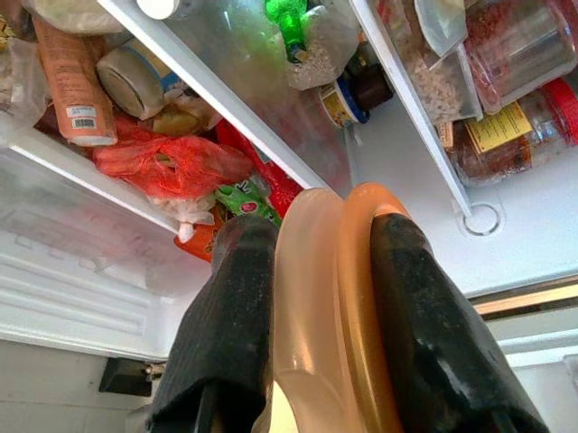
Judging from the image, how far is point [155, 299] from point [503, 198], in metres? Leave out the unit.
0.678
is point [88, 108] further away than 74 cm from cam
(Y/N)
N
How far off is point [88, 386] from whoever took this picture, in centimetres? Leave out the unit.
70.5
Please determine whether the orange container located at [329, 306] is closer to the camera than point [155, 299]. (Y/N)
Y
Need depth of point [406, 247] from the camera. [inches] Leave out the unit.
2.8
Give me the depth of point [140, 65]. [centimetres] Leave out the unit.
41.3
